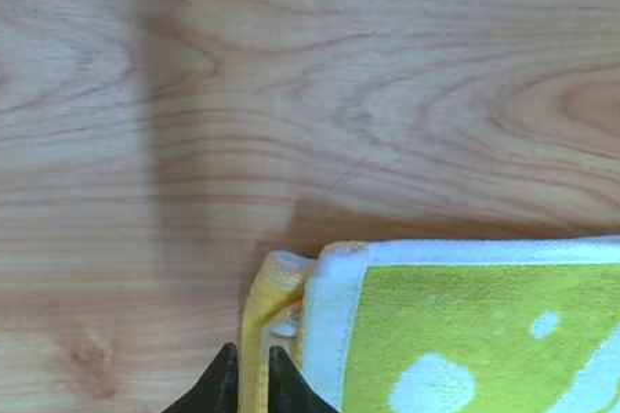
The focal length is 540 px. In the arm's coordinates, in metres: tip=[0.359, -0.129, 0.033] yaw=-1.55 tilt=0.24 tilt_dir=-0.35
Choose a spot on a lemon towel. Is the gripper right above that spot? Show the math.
Lemon towel: pixel (470, 352)
Where the gripper would land: (247, 321)
Error right in the image: about 0.071 m
Error up in the image: about -0.013 m
Image right, in the arm's axes = (cos(yaw), sin(yaw)) = (cos(-1.55), sin(-1.55)) = (0.021, -1.000)
Image up, in the arm's axes = (-sin(yaw), cos(yaw)) = (1.000, 0.021)
Move = error right * image right + error up * image up = 0.071 * (0.021, -1.000) + (-0.013) * (1.000, 0.021) = (-0.012, -0.071) m
New position = tip + move = (0.359, -0.129) + (-0.012, -0.071) = (0.347, -0.200) m
Length of the move = sqrt((-0.012)^2 + (-0.071)^2) = 0.072 m
Lined up (within 0.02 m)? 0.072 >= 0.02, so no
